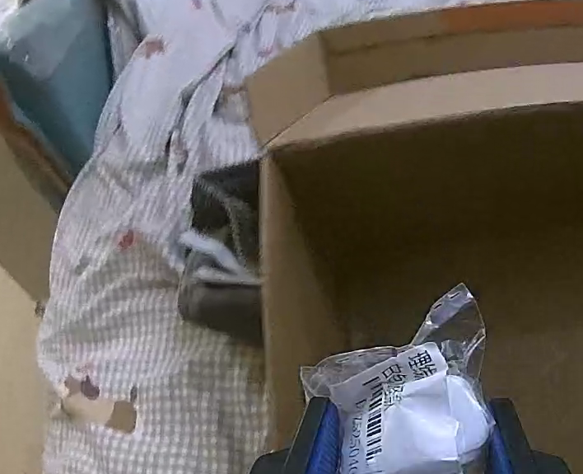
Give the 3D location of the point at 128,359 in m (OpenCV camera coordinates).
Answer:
(-0.118, 0.083, 0.341)

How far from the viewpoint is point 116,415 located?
0.310 m

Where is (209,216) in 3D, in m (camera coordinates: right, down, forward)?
(-0.060, -0.015, 0.366)

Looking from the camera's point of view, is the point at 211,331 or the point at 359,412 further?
the point at 211,331

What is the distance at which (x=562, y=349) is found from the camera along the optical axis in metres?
0.213

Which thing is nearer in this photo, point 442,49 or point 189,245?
point 442,49

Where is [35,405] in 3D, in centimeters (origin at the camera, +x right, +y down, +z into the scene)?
(-63.2, 37.5, 105.9)

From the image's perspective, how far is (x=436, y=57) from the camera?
1.044ft

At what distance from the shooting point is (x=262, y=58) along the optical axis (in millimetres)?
637

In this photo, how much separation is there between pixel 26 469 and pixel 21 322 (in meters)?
0.452

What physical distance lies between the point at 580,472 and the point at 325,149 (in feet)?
0.595

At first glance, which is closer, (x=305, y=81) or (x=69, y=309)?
(x=305, y=81)

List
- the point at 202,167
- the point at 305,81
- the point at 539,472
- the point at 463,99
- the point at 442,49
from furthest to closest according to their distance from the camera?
the point at 202,167 > the point at 442,49 > the point at 305,81 > the point at 463,99 > the point at 539,472

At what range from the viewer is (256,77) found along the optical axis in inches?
7.79

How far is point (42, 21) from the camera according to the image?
0.456 m

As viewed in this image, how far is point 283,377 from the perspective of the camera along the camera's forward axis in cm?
15.7

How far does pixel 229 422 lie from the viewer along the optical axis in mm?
281

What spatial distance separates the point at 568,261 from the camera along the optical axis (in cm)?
22.9

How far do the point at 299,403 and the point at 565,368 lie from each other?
13.5 cm

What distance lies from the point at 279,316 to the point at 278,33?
0.605 m

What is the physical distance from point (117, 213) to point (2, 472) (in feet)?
3.096

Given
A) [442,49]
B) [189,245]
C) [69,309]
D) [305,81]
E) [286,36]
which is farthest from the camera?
[286,36]

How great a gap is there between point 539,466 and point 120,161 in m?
0.450
